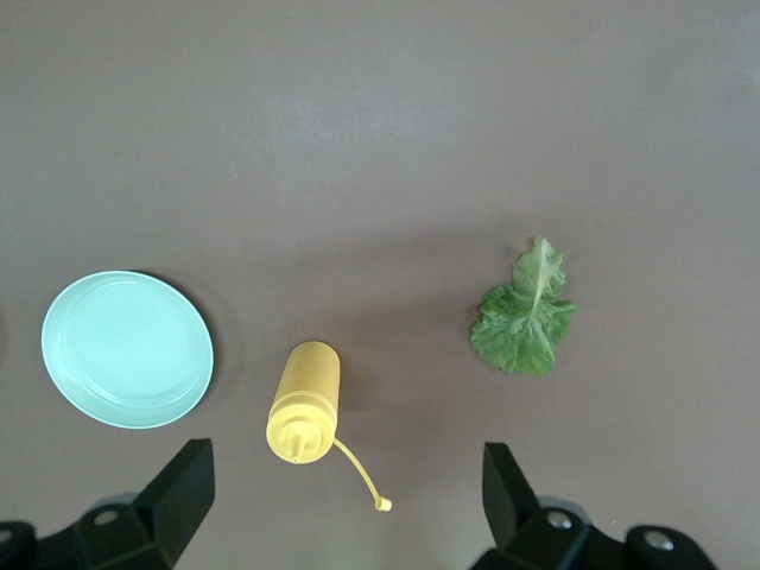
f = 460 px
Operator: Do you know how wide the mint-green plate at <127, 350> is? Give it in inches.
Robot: 8 in
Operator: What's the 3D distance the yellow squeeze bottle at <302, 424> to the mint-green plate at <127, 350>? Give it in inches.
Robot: 11 in
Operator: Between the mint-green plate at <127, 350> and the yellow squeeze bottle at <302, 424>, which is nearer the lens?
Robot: The yellow squeeze bottle
